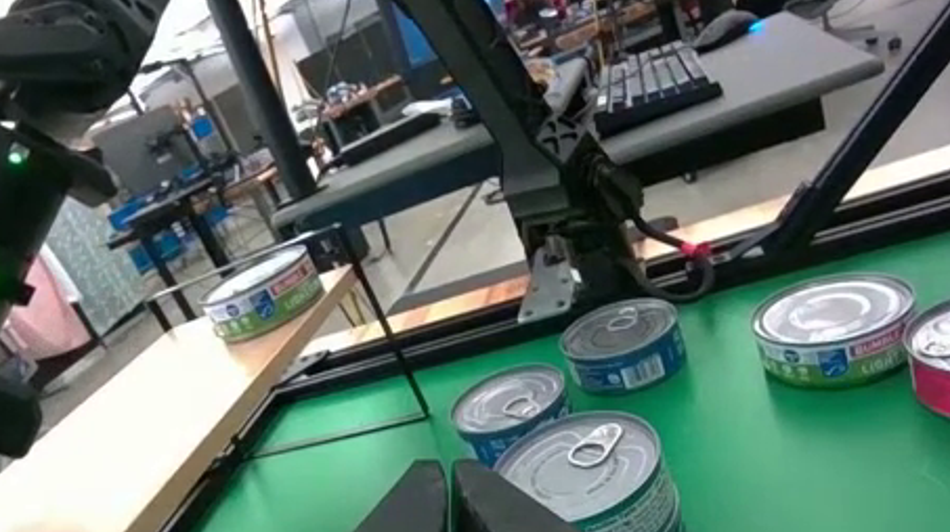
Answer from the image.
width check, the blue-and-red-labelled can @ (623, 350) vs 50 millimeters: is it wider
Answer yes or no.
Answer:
yes
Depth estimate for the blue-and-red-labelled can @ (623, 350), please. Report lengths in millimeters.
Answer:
about 473 millimeters
